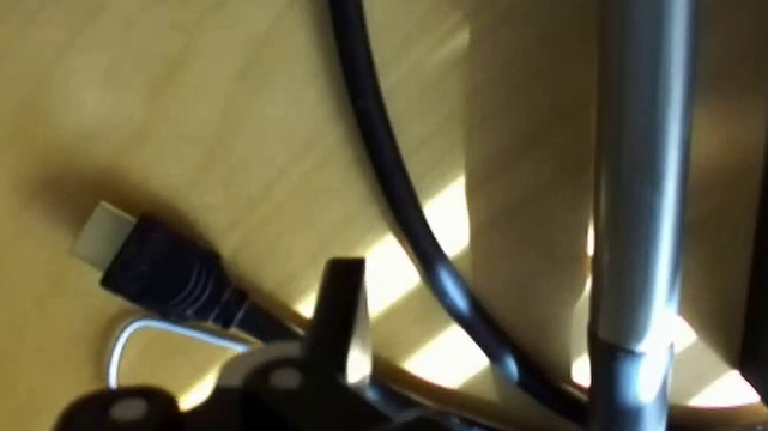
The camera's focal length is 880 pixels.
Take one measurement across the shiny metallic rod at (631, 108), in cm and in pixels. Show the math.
Real span ≈ 1.9 cm
Edges: (598, 107), (690, 111)
Span in pixels = √((690 − 598)² + (111 − 107)²) = 92 px
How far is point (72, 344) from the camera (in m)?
0.217
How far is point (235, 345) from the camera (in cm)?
21.7
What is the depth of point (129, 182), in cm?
20.8
